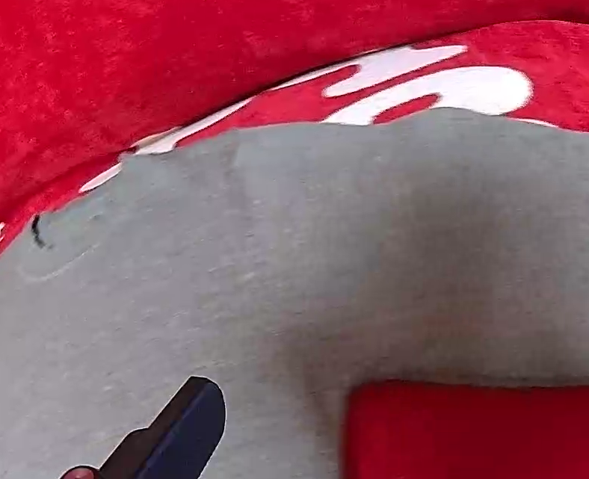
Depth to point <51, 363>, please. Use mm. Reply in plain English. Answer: Approximately 273 mm.
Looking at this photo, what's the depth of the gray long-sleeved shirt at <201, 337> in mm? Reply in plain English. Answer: Depth: 225 mm.
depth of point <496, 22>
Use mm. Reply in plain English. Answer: I'd estimate 280 mm.
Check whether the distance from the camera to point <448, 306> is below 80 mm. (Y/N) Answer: N.
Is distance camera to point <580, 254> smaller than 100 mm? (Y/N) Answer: N.
